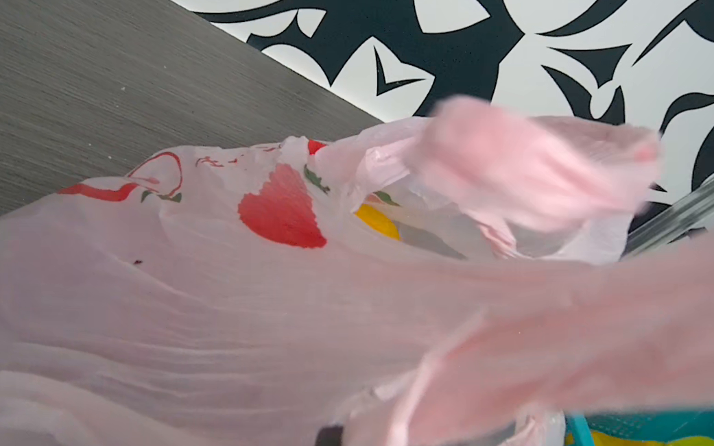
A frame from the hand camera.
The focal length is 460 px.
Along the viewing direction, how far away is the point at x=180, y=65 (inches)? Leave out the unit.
16.6
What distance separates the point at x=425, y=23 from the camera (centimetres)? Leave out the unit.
55.8
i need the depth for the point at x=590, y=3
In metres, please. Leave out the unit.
0.565
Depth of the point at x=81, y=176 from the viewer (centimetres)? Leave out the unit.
30.0
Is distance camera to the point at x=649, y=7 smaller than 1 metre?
yes
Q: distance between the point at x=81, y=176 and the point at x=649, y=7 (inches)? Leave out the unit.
25.8
